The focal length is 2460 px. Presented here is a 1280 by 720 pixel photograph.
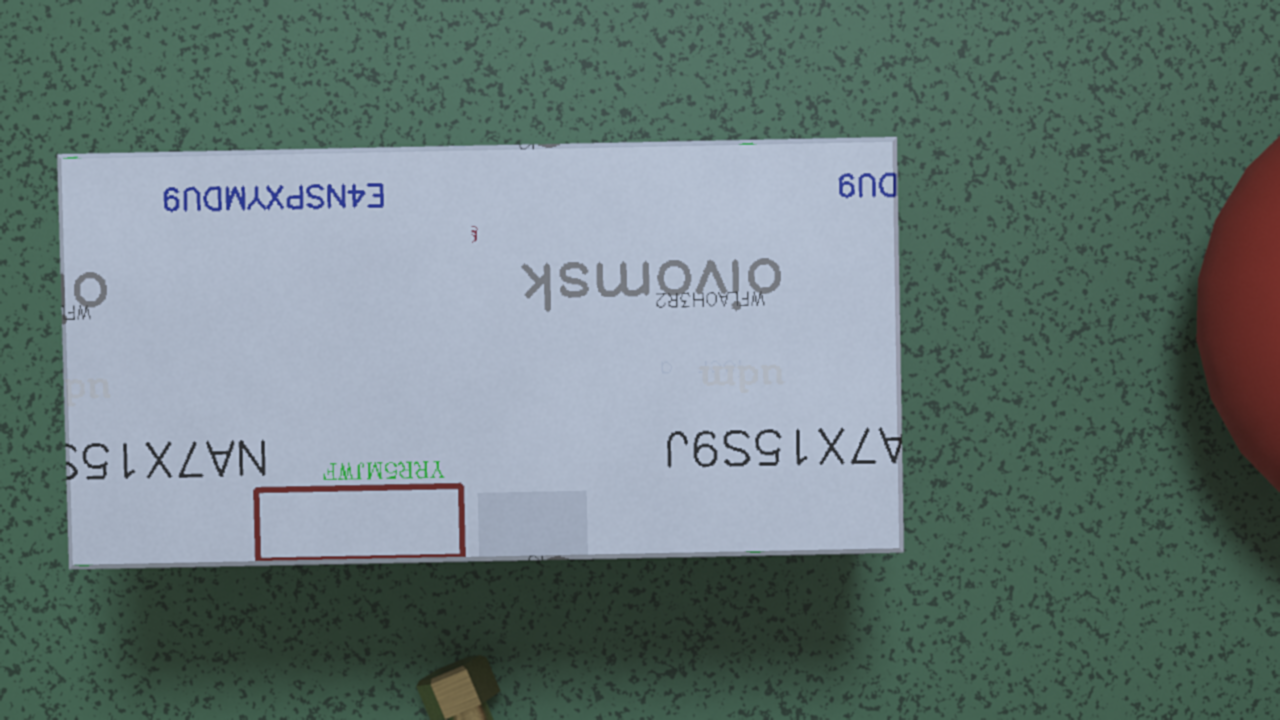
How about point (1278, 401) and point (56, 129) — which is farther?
point (56, 129)

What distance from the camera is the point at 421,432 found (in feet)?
1.277

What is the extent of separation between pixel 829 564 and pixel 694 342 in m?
0.095

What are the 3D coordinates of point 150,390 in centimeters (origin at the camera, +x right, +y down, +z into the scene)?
(-7.8, 0.5, 38.9)

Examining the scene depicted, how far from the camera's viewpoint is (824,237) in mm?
388

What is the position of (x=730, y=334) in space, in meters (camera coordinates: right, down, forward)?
(0.014, -0.004, 0.388)

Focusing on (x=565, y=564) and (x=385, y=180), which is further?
(x=565, y=564)

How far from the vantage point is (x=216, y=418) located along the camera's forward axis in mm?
389

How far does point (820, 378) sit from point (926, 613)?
0.096 m

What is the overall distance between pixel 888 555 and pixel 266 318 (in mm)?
140

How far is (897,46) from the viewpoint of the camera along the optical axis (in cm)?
46.5

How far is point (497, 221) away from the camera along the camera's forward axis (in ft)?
1.273

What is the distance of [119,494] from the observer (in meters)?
0.390

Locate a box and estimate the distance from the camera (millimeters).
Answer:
[481, 353], 389 millimeters

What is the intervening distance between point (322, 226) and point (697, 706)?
5.29 inches

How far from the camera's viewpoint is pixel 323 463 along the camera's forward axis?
1.277 ft

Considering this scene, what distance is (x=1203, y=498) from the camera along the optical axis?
0.468 metres
